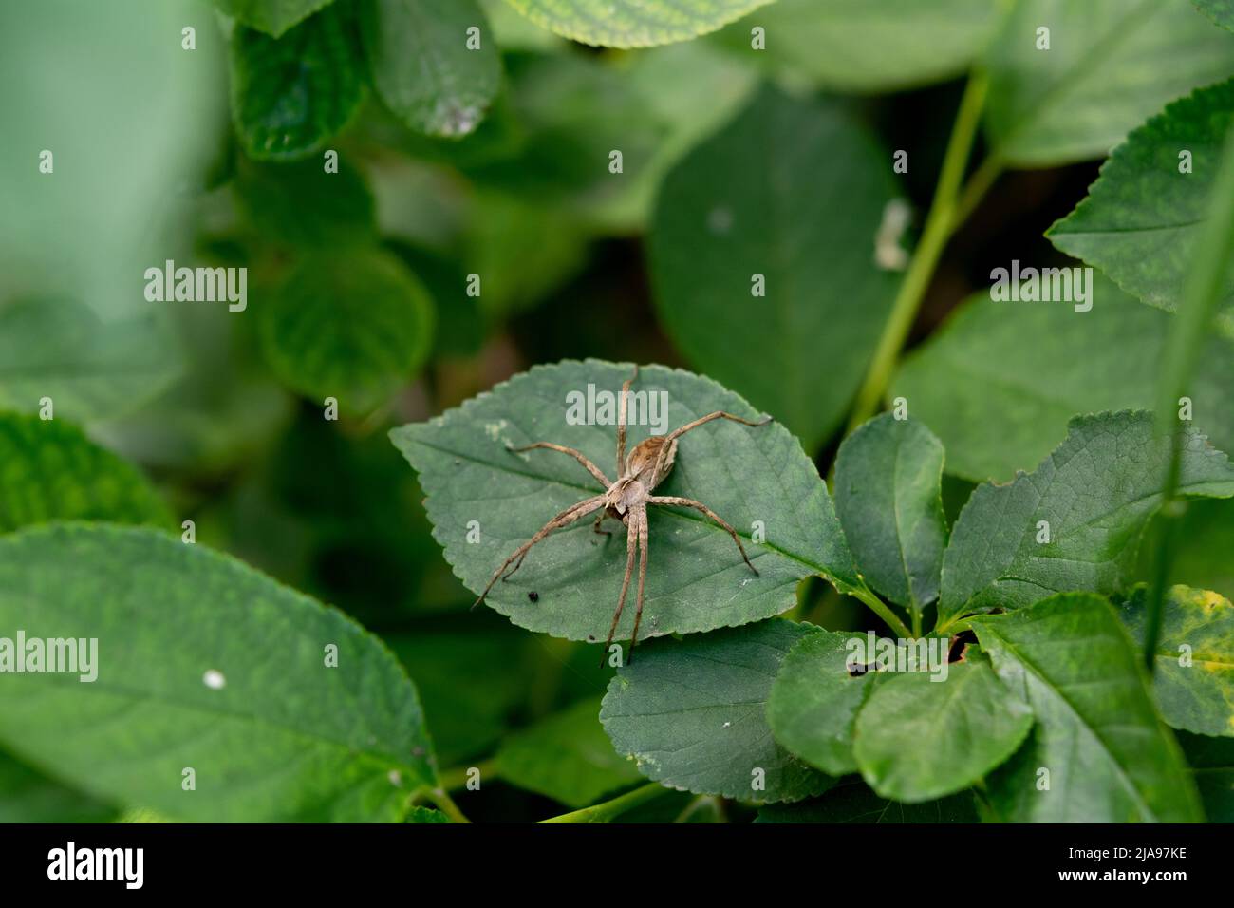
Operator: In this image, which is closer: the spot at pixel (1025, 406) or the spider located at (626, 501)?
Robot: The spider located at (626, 501).
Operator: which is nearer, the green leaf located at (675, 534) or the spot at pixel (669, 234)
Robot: The green leaf located at (675, 534).
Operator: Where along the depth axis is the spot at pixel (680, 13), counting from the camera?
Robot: Approximately 17.5 cm.
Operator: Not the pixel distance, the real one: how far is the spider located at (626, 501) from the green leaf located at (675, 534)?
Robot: Approximately 0.8 cm.
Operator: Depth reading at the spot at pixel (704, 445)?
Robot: Approximately 18.1 cm.
